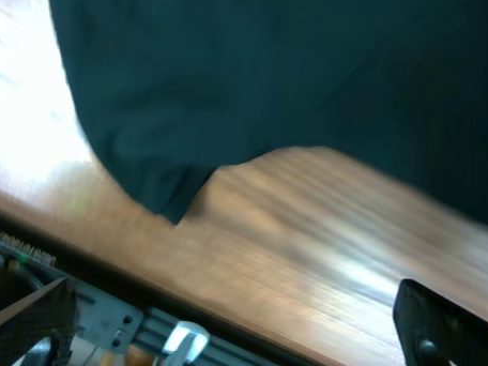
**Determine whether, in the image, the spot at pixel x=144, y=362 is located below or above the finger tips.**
below

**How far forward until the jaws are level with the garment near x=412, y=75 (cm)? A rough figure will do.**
roughly 10 cm

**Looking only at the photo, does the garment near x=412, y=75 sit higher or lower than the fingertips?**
higher

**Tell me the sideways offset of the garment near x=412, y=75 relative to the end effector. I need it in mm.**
84 mm to the right

